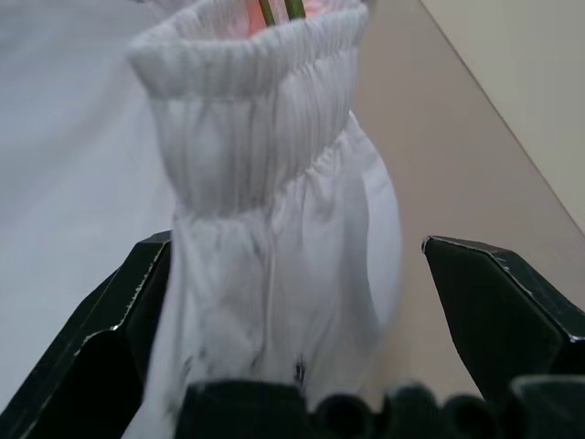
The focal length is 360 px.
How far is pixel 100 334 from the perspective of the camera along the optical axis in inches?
2.32

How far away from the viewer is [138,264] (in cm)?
7.0

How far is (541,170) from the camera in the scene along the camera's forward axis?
29.6 centimetres

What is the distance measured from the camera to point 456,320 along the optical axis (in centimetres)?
8.5

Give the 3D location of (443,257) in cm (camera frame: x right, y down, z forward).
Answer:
(4.0, 1.0, 9.1)

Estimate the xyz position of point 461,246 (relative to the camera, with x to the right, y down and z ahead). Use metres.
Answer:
(0.041, 0.007, 0.085)

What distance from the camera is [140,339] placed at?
0.064 metres

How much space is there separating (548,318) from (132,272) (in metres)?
0.074

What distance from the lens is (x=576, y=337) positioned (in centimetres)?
5.7

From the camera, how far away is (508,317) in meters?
0.068

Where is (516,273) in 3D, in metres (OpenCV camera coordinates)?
(0.044, 0.011, 0.069)

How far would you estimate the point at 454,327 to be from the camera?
0.086 metres

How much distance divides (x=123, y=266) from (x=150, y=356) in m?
0.018

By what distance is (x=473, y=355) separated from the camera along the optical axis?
0.077m
